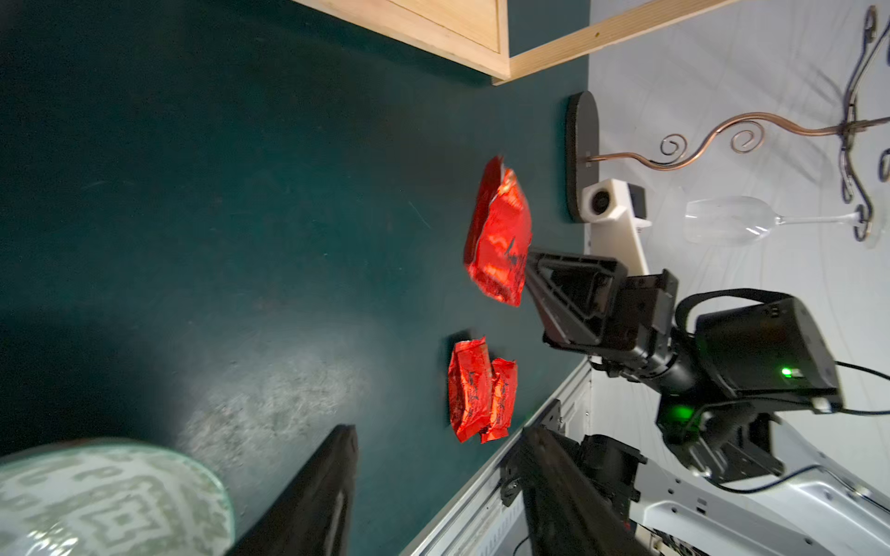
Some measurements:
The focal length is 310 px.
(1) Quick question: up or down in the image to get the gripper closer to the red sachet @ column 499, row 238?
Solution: up
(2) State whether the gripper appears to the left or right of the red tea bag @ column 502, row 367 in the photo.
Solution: left
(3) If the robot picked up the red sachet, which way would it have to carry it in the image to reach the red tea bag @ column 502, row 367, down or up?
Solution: down
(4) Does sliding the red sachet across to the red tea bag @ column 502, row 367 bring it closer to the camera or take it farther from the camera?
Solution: farther
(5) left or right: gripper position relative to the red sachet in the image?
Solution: left
